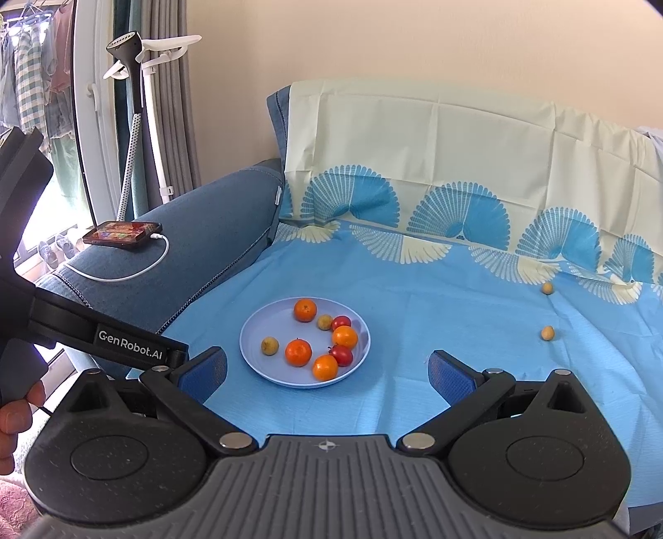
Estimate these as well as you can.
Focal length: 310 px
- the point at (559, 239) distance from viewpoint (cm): 62.6
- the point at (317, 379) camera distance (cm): 39.2
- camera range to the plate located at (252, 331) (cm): 46.5
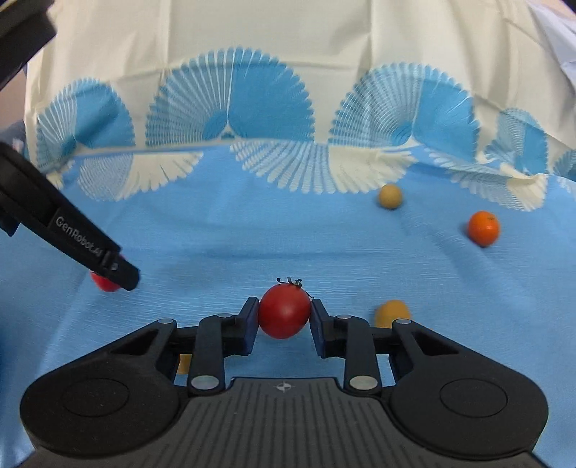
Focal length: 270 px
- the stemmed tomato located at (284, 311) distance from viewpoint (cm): 12.1
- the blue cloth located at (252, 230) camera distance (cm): 24.4
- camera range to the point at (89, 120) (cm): 33.6
